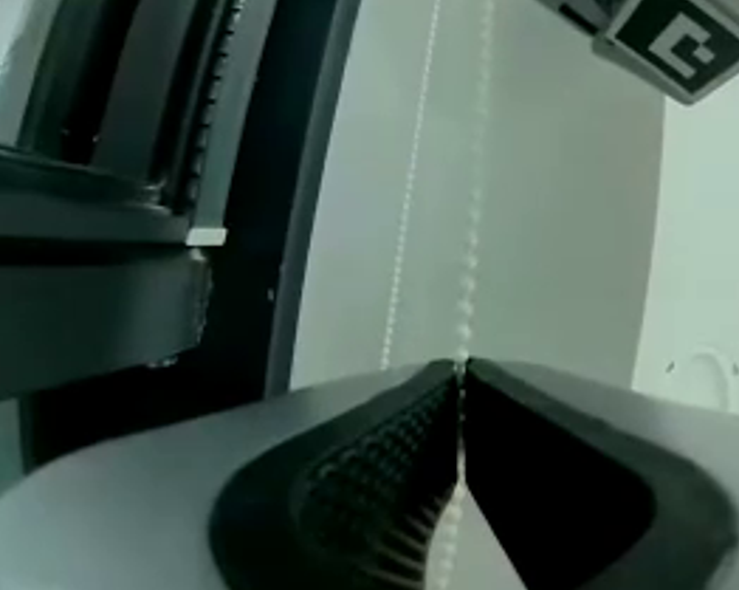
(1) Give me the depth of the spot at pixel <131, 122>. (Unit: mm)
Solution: 238 millimeters
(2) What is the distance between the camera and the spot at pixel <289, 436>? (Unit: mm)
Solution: 85 millimeters
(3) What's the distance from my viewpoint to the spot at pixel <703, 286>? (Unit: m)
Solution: 1.564 meters
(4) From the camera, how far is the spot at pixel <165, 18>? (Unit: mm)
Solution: 225 millimeters
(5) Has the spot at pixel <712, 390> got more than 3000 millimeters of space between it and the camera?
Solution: No
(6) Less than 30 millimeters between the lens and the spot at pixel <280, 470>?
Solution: No
